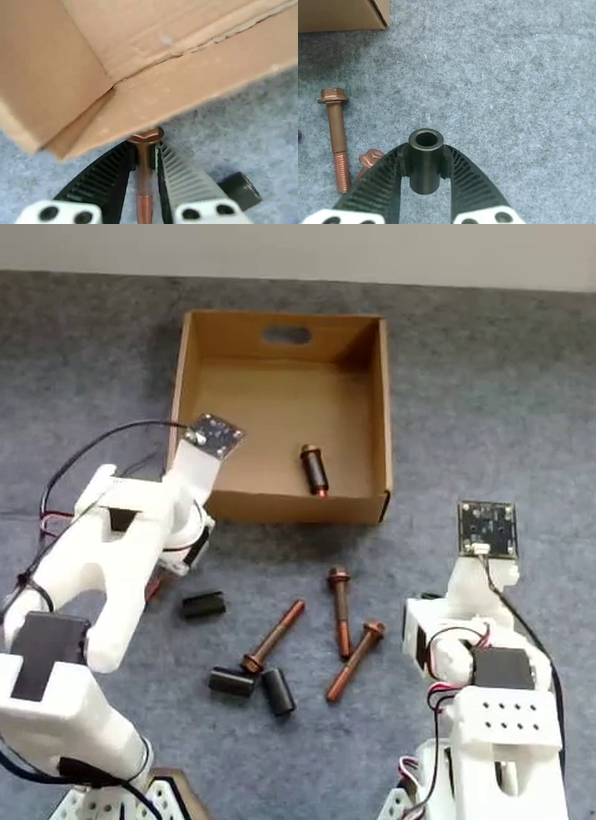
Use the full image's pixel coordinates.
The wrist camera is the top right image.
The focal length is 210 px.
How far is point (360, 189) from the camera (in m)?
0.09
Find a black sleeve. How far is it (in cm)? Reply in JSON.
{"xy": [424, 163], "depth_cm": 11.1}
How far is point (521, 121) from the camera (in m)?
0.15
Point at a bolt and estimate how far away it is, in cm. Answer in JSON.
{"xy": [335, 135], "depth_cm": 14.8}
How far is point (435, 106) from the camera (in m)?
0.16
